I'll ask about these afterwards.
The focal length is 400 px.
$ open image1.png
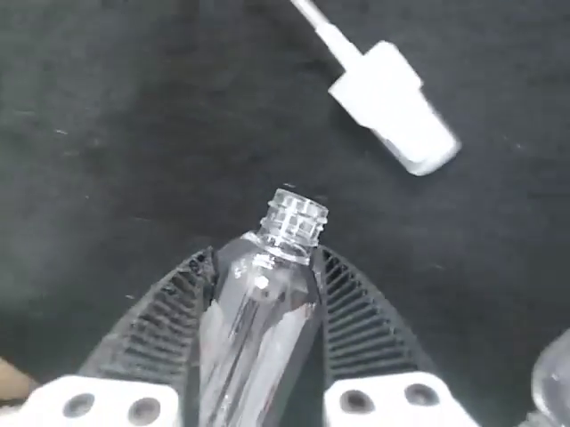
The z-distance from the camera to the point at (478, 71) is 14.5 cm.
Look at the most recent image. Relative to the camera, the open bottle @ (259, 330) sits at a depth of 11.2 cm.
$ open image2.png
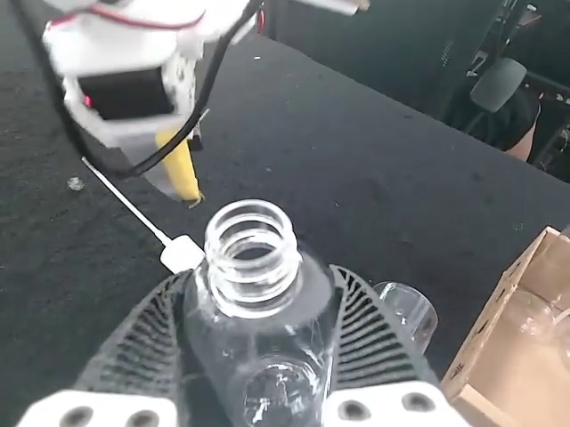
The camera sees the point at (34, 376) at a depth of 19.9 cm.
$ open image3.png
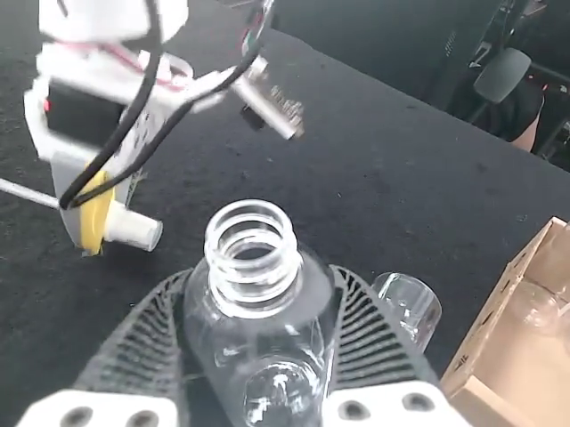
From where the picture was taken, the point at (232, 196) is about 28.6 cm away.
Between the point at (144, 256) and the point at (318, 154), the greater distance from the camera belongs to the point at (318, 154).
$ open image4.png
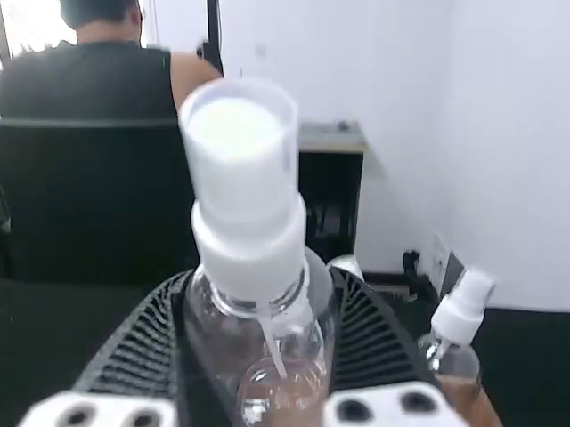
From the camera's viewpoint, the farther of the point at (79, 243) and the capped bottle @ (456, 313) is the point at (79, 243).
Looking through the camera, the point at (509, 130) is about 101.3 cm away.
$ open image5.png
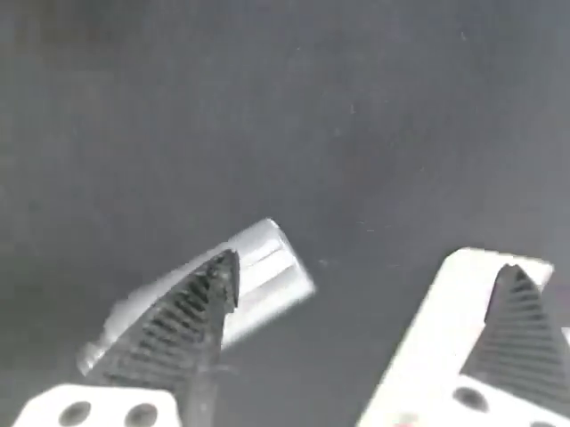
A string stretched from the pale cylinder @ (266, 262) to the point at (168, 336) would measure 12.8 cm.
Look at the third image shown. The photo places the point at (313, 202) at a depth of 29.3 cm.
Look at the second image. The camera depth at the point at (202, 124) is 34.0 cm.
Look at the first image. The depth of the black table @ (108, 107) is 15.6 cm.
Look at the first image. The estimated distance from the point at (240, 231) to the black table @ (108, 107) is 7.0 cm.
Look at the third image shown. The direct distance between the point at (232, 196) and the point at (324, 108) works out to 13.4 cm.
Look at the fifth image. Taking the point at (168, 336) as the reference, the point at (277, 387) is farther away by 16.1 cm.
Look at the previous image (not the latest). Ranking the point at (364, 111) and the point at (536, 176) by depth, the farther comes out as the point at (364, 111).
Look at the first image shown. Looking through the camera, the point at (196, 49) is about 15.2 cm away.
